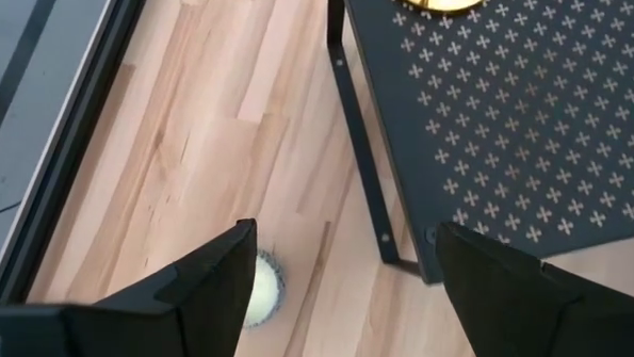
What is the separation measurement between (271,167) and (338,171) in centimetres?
6.2

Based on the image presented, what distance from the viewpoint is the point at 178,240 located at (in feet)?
1.015

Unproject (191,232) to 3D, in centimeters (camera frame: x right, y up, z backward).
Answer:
(-11.3, -4.9, -31.0)

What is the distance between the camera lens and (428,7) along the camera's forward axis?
0.607 feet

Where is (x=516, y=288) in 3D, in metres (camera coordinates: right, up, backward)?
(0.040, -0.022, -0.069)

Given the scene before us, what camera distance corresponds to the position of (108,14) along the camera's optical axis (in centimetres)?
33.2

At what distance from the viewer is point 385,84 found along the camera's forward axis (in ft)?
0.601

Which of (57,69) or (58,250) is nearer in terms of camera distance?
(58,250)

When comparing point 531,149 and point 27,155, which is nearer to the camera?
point 531,149

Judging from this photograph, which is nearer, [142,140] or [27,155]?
[142,140]

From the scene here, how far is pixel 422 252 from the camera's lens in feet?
0.551

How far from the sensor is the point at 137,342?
48 mm

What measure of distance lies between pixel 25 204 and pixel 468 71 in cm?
37.0

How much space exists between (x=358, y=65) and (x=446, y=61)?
15.8 centimetres

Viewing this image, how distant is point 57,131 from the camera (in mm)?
312

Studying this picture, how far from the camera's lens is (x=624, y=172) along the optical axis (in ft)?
0.557

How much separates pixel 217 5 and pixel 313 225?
241mm

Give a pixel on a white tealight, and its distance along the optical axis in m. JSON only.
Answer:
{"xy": [262, 287], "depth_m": 0.268}
